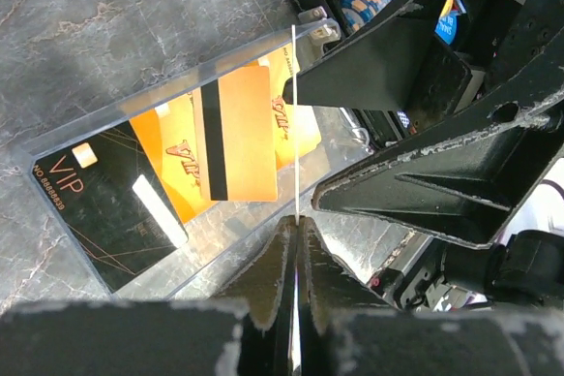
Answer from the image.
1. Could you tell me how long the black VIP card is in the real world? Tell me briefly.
Best guess, 80 mm.
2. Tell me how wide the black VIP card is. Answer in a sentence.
I'd estimate 53 mm.
